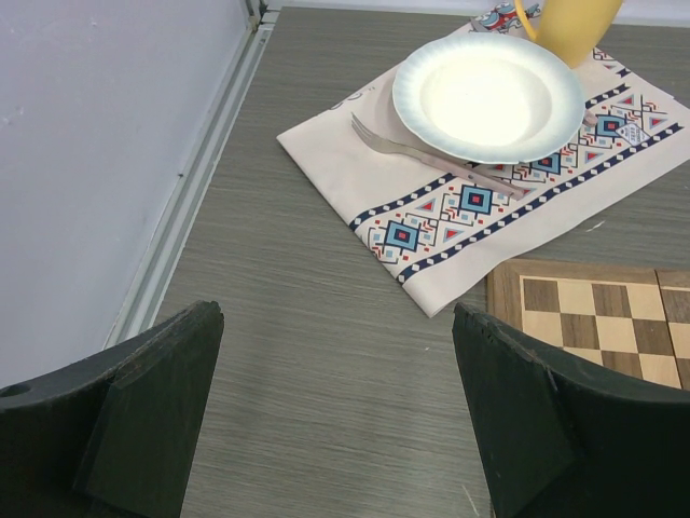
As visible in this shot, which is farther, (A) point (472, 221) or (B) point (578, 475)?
(A) point (472, 221)

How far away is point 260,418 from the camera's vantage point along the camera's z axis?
37.1 centimetres

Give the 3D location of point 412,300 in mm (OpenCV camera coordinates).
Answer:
(64, 38, 408)

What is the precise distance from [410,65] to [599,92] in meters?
0.233

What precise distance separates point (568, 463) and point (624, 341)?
34.0cm

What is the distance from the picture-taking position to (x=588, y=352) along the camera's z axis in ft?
1.150

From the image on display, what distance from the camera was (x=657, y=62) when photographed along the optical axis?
1.720ft

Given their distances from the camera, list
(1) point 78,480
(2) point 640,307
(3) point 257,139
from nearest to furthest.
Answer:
(1) point 78,480, (2) point 640,307, (3) point 257,139

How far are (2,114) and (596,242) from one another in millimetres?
527

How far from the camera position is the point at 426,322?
0.398 meters

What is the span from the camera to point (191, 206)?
493 mm

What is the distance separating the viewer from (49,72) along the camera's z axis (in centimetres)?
34.2

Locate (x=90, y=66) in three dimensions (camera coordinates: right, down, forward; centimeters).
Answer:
(-23.3, -17.7, 38.1)

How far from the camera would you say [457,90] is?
1.643 ft

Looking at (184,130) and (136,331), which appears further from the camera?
(184,130)

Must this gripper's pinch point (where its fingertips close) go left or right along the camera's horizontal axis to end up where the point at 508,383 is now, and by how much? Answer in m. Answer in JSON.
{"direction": "right", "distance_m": 0.043}

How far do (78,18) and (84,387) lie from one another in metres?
0.414

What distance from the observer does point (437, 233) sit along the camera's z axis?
17.04 inches

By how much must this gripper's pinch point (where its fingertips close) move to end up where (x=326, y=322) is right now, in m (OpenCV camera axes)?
(-0.016, 0.040, 0.256)

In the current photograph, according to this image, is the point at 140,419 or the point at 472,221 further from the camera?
the point at 472,221

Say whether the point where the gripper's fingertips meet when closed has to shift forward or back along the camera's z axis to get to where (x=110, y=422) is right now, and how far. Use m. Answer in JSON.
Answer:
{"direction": "back", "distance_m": 0.071}

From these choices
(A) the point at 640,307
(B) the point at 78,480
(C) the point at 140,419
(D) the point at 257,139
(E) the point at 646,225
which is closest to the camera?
(B) the point at 78,480

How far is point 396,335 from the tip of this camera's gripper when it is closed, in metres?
0.255

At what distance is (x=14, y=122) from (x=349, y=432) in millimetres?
362

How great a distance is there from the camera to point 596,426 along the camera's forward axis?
6.7 centimetres

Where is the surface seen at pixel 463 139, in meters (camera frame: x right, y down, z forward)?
(0.128, -0.133, 0.463)
